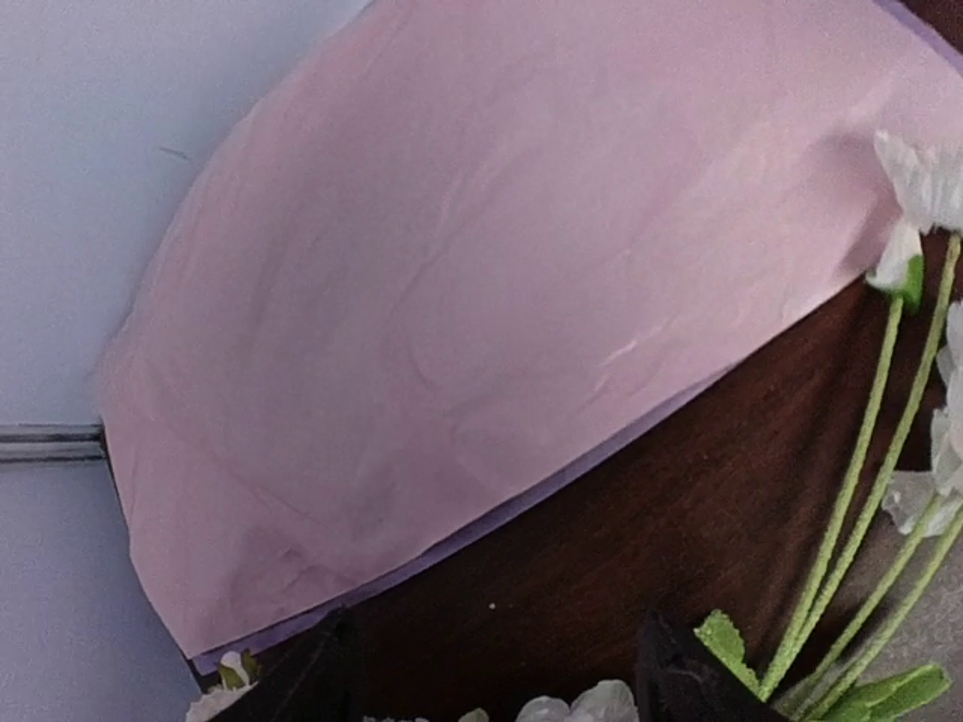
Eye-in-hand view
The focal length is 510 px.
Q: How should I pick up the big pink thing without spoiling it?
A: Gently by an edge, so it doesn't tear or crease
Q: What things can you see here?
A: Pink paper, white flowers, dark brown wooden surface, gripper fingertips
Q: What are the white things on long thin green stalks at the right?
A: Flowers, apparently artificial
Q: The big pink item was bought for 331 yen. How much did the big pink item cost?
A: 331 yen
Q: Do the fingers need to come up or go down in the wrist cam's view to aim at the crinkly paper at <482, 301>?
A: up
